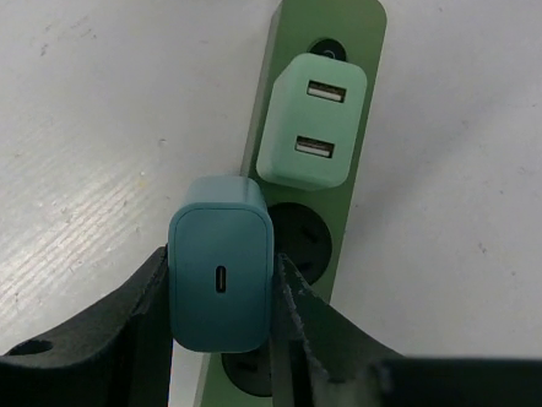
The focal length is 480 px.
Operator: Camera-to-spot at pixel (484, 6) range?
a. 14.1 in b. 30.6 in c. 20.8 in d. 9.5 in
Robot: d.
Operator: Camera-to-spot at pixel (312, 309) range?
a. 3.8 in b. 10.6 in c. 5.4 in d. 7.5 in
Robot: a.
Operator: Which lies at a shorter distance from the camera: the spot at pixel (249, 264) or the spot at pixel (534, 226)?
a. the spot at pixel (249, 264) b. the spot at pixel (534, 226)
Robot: a.
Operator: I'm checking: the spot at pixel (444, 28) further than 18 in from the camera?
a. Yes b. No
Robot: b.
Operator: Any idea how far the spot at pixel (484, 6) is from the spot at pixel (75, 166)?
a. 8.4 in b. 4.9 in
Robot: a.
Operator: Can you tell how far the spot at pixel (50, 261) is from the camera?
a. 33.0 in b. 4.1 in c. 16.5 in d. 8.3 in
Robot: d.
